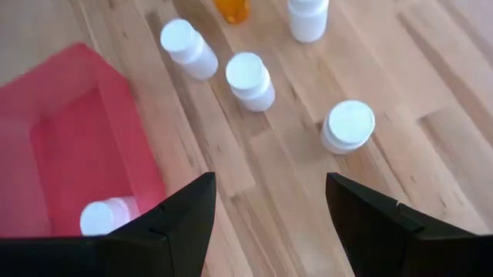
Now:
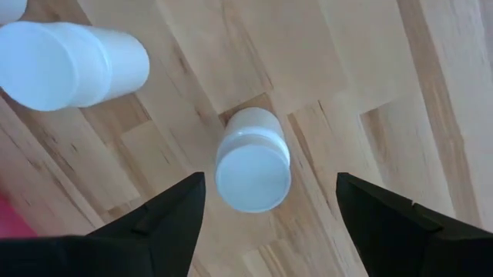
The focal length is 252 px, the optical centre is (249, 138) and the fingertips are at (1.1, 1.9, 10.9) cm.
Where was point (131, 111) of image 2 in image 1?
[259, 123]
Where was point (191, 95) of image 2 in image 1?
[298, 112]
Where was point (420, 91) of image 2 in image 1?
[456, 101]
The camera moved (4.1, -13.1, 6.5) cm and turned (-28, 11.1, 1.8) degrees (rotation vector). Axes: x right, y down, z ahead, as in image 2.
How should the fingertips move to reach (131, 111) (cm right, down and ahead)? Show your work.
Match in image 1: (259, 123)
Lens distortion: small
Without the rotation = (259, 123) rotated by (28, -11.1, -1.8) degrees = (203, -17)
Parallax in y = -17 - 111 = -128 px
Pixels from centre = -17 - 138 = -155 px
Depth = (focal length * move down - pixels from centre * move ahead) / parallax = (252 * (-13.1) - (-155) * 6.5) / (-128) = (-3301.2 - (-1007.5)) / (-128) = -2293.7 / (-128) = 17.9 cm
Right of the camera = (x - centre x) * depth / focal length = (131 - 249) * 17.9 / 252 = -8.4 cm
Down from the camera = (y - centre y) * depth / focal length = (111 - 138) * 17.9 / 252 = -1.9 cm
Offset = (right, down, depth) - fingertips = (-8.4, -1.9, 17.9) - (1.1, 1.9, 10.9) = (-9.5, -3.8, 7.0) cm
If I closed now, would that point be between the fingertips? no
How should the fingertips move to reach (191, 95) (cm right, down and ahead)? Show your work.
Match in image 1: (298, 112)
Lens distortion: small
Without the rotation = (298, 112) rotated by (28, -11.1, -1.8) degrees = (249, -31)
Parallax in y = -31 - 95 = -126 px
Pixels from centre = -31 - 138 = -169 px
Depth = (focal length * move down - pixels from centre * move ahead) / parallax = (252 * (-13.1) - (-169) * 6.5) / (-126) = (-3301.2 - (-1098.5)) / (-126) = -2202.7 / (-126) = 17.5 cm
Right of the camera = (x - centre x) * depth / focal length = (191 - 249) * 17.5 / 252 = -4.0 cm
Down from the camera = (y - centre y) * depth / focal length = (95 - 138) * 17.5 / 252 = -3.0 cm
Offset = (right, down, depth) - fingertips = (-4.0, -3.0, 17.5) - (1.1, 1.9, 10.9) = (-5.1, -4.9, 6.6) cm
If I closed now, would that point be between the fingertips? no
